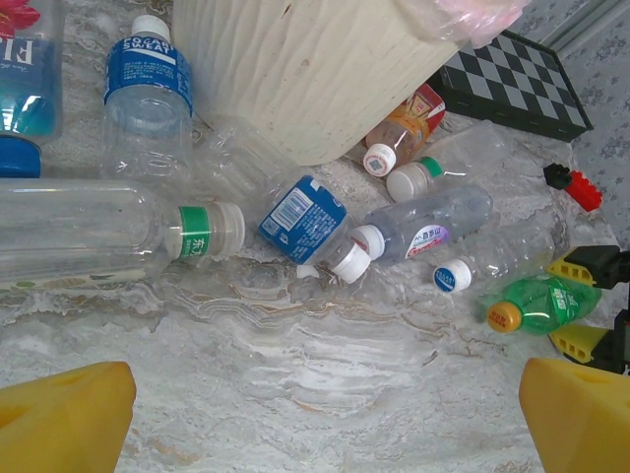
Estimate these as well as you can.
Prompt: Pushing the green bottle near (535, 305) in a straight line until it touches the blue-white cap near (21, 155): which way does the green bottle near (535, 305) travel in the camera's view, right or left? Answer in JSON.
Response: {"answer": "left"}

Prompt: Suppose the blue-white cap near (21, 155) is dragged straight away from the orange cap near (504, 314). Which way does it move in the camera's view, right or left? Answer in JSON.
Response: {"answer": "left"}

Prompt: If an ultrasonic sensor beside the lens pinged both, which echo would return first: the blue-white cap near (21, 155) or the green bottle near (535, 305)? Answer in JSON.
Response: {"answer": "the blue-white cap"}

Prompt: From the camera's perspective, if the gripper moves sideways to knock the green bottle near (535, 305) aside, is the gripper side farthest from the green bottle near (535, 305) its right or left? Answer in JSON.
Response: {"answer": "left"}

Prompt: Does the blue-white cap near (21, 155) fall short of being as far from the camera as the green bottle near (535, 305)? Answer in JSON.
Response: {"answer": "yes"}

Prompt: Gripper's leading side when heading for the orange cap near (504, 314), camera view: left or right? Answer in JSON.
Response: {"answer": "right"}

